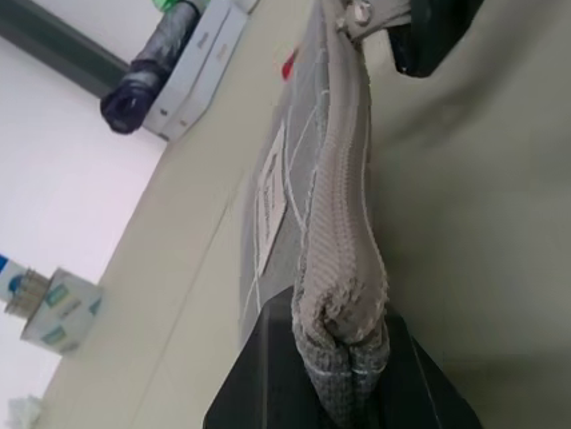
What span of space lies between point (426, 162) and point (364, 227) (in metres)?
0.127

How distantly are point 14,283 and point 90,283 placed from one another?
0.087 meters

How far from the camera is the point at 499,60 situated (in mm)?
187

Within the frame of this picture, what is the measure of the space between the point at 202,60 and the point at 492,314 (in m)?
0.565

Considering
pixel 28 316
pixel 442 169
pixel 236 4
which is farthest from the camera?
pixel 236 4

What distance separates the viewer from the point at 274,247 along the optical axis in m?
0.138

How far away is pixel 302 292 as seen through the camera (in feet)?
0.222

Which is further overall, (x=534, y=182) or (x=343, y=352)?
(x=534, y=182)

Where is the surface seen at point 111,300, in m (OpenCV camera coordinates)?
(-0.191, 0.094, 0.564)

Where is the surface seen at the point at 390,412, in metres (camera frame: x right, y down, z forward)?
(0.012, 0.024, 0.061)

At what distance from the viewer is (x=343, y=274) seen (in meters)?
0.066

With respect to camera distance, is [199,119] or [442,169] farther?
[199,119]

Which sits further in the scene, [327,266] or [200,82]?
[200,82]

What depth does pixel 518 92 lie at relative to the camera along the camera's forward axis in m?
0.169

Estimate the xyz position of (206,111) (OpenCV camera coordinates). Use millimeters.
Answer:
(-96, -122, 639)

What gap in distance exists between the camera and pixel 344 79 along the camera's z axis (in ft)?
0.379

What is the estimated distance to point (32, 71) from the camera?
2.669 ft

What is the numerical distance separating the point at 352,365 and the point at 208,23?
646 mm

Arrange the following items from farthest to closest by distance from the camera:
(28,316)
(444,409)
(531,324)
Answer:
(28,316), (531,324), (444,409)

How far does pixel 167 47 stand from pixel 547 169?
554 millimetres

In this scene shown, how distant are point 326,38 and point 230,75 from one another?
0.506 meters

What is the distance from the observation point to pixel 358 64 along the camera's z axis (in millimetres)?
124

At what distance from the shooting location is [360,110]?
0.105 meters
